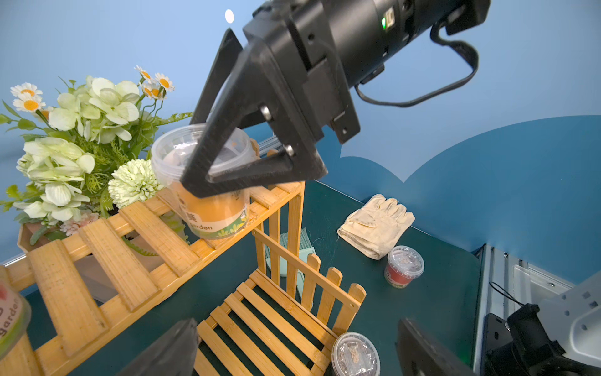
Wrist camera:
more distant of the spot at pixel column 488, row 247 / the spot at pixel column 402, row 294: the spot at pixel column 488, row 247
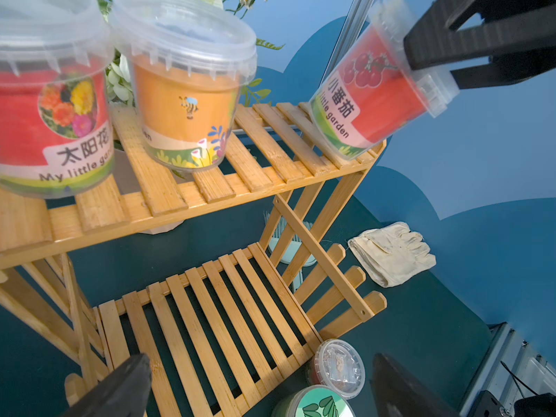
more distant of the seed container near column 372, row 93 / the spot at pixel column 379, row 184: the spot at pixel column 379, row 184
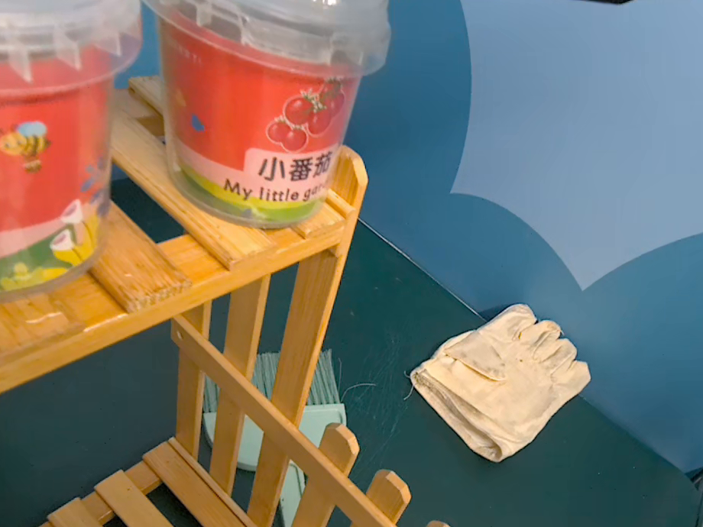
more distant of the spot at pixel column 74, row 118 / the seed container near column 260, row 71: the seed container near column 260, row 71
